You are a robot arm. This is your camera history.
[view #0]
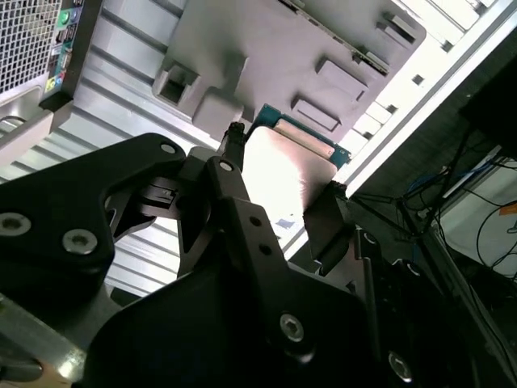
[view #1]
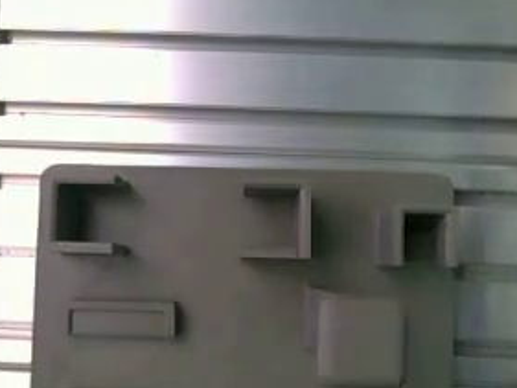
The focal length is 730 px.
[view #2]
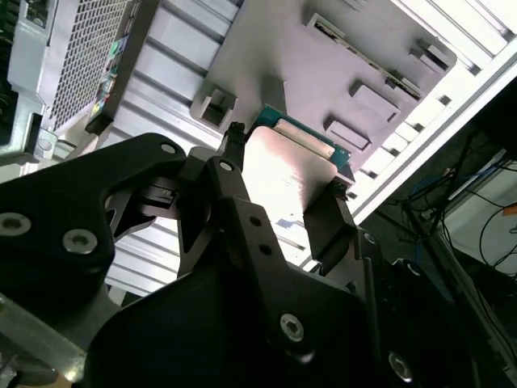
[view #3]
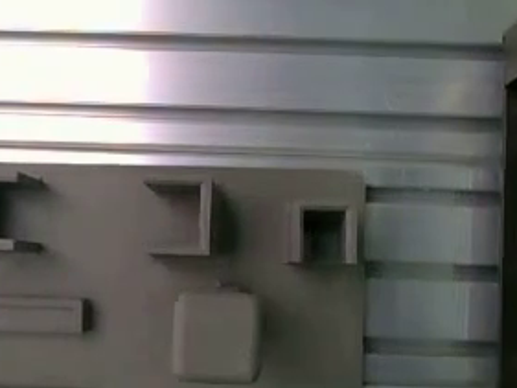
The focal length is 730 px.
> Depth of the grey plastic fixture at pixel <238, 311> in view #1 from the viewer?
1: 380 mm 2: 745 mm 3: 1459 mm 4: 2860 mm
1
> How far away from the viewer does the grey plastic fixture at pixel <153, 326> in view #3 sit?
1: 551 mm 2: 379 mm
2
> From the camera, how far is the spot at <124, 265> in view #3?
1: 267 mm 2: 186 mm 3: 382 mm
3
